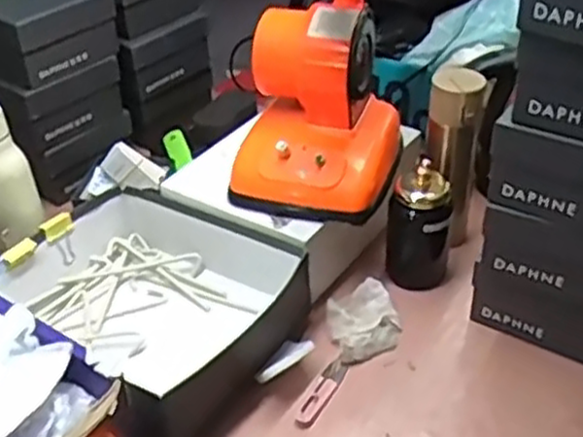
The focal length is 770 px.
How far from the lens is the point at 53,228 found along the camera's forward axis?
3.126 ft

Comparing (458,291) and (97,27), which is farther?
(97,27)

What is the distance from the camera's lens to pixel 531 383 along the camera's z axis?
2.773 feet

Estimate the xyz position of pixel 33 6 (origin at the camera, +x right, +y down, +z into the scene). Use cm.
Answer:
(-34.1, -28.1, 102.1)

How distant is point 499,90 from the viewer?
101.7cm

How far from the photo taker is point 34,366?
68.2 cm

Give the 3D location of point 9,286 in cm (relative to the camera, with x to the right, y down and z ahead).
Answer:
(-33.1, 8.0, 90.5)

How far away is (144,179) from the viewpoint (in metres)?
1.080

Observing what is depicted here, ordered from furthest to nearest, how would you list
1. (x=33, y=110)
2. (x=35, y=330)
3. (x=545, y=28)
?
1. (x=33, y=110)
2. (x=35, y=330)
3. (x=545, y=28)

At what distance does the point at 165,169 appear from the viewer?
111.0cm

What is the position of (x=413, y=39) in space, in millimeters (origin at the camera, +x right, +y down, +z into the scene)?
(181, -266, 1144)

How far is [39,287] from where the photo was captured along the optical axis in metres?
0.936

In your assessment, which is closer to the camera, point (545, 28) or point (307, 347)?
point (545, 28)

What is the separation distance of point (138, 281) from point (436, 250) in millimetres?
375

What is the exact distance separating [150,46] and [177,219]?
313mm

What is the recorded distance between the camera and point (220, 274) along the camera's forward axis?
0.975 meters

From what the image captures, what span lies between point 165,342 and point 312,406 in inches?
7.72

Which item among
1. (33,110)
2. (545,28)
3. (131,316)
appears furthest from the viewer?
(33,110)

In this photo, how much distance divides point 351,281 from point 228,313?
0.519 ft

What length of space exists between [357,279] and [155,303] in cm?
25.1

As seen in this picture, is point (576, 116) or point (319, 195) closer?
point (576, 116)

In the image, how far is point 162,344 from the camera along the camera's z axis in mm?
902

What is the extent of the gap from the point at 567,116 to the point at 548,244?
0.141 metres
